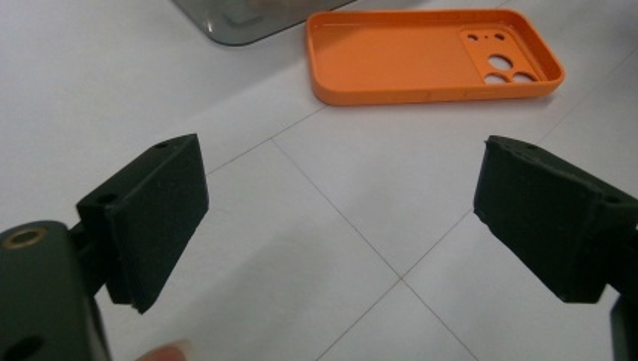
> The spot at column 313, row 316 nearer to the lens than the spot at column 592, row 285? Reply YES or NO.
NO.
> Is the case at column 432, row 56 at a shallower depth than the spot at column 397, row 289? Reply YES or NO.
NO.
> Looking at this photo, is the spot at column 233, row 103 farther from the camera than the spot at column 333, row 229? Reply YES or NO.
YES.
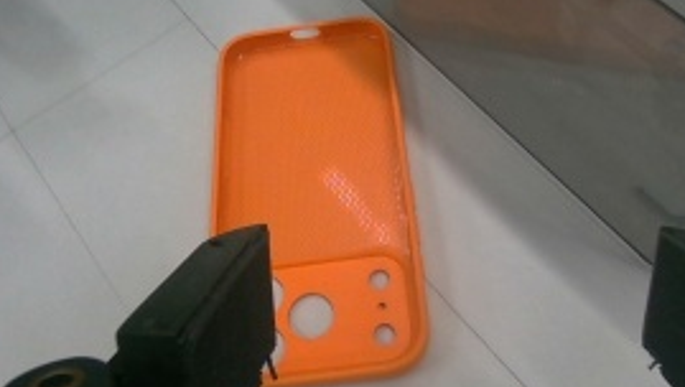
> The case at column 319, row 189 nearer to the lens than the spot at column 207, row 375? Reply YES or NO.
NO.
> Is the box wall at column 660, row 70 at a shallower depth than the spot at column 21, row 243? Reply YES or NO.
YES.
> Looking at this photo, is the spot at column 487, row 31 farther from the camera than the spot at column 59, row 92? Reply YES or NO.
NO.
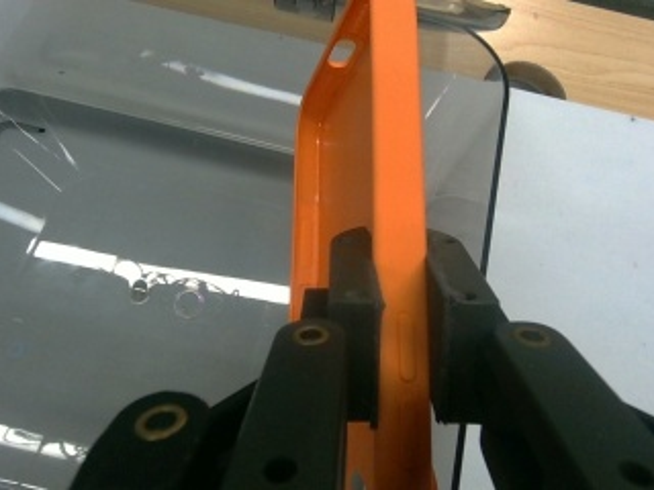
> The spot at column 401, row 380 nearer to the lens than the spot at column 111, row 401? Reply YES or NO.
YES.
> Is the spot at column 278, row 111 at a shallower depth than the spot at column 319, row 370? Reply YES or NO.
NO.
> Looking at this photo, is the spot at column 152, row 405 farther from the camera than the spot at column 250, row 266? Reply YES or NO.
NO.
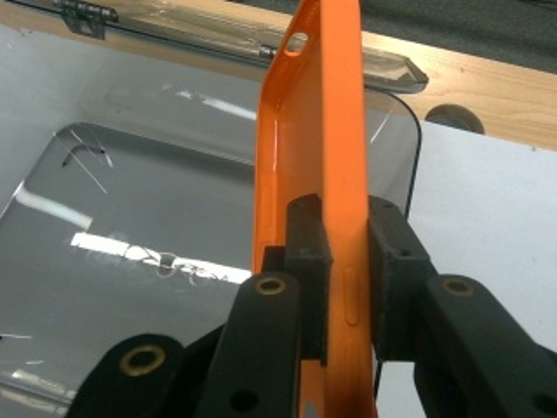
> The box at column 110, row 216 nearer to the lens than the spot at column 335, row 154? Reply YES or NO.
NO.
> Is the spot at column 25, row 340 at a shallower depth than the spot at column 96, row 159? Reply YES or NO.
YES.
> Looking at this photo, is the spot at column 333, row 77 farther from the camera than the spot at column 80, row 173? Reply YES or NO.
NO.
